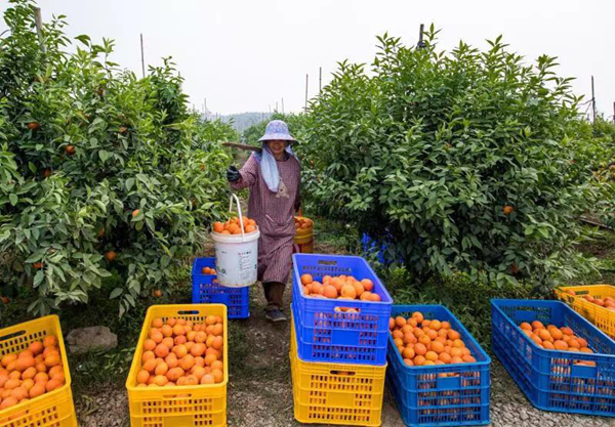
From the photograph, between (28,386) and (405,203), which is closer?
(28,386)

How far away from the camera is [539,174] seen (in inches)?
115

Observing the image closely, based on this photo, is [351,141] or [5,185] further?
[351,141]

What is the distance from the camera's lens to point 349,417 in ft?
7.58

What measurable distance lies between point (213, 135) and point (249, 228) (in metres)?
5.74

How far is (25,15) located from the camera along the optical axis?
280 cm

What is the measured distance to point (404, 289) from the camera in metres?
3.88

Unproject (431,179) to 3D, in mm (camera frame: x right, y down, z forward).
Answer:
(927, -254, 2955)

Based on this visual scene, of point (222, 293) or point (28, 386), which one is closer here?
point (28, 386)

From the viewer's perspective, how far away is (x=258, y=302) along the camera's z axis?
155 inches

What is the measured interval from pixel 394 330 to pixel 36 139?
9.02 feet

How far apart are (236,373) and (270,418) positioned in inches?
20.4

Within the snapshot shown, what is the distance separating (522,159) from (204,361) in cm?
258

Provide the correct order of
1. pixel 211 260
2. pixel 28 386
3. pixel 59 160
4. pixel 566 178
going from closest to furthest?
pixel 28 386 < pixel 59 160 < pixel 566 178 < pixel 211 260

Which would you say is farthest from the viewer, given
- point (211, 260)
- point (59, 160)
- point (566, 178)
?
point (211, 260)

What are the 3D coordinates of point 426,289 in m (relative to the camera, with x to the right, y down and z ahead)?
(1.07, 0.68, 3.54)

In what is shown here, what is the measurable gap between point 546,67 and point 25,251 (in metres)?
3.64

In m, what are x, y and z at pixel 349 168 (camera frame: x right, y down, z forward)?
(0.35, -0.38, 3.29)

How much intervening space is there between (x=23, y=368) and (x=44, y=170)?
1.28 m

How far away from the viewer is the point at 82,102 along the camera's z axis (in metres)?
2.47

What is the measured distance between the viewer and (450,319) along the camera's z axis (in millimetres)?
2854

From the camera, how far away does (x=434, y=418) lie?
233 centimetres

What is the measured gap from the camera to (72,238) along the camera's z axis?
90.0 inches
